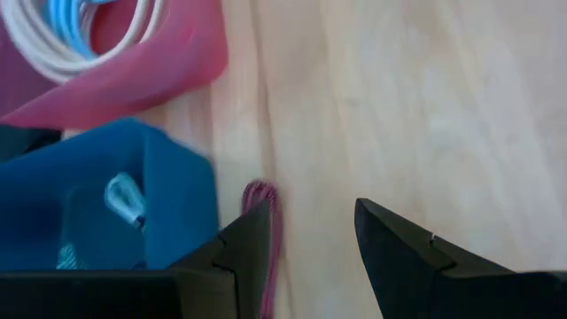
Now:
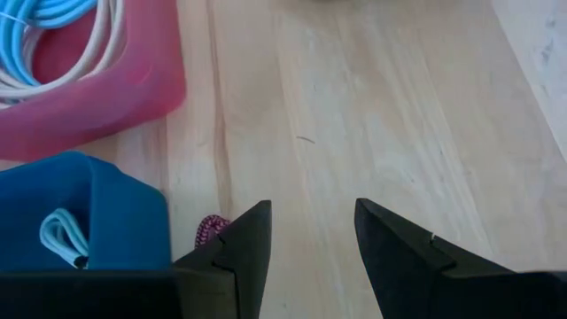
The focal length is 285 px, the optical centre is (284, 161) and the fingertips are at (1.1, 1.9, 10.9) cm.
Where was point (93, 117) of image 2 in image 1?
[143, 84]
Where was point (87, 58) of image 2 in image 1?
[134, 29]
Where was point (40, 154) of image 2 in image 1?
[100, 121]
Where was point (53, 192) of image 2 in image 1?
[113, 157]
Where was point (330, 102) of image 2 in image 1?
[379, 60]
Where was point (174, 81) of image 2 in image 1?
[216, 48]
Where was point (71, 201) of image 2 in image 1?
[130, 165]
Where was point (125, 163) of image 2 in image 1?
[174, 129]
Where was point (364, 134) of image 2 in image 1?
[417, 94]
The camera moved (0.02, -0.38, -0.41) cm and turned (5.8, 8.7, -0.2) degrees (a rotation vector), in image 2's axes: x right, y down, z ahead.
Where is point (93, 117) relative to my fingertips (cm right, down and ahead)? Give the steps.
Same point in image 1: (143, 84)
Lens distortion: small
Corrected for the turn = (143, 84) rotated by (-5.8, -8.7, 0.2) degrees = (89, 108)
Parallax in y = 108 − 117 = -9 px, too small to triangulate
Estimated depth ≈ 19.7 cm
Right of the camera ≈ -13.4 cm
Down from the camera ≈ -3.1 cm
From the fingertips = (right, down, depth) − fingertips = (-13.4, -3.1, 19.7) − (1.1, 1.9, 10.9) = (-14.5, -5.0, 8.8) cm
If I closed now, would that point be between the fingertips? no
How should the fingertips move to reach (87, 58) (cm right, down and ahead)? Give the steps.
Same point in image 1: (134, 29)
Lens distortion: small
Corrected for the turn = (134, 29) rotated by (-5.8, -8.7, 0.2) degrees = (82, 51)
Parallax in y = 51 − 58 = -7 px, too small to triangulate
Estimated depth ≈ 18.9 cm
Right of the camera ≈ -13.3 cm
Down from the camera ≈ -6.9 cm
From the fingertips = (right, down, depth) − fingertips = (-13.3, -6.9, 18.9) − (1.1, 1.9, 10.9) = (-14.4, -8.8, 8.0) cm
If I closed now, would that point be between the fingertips? no
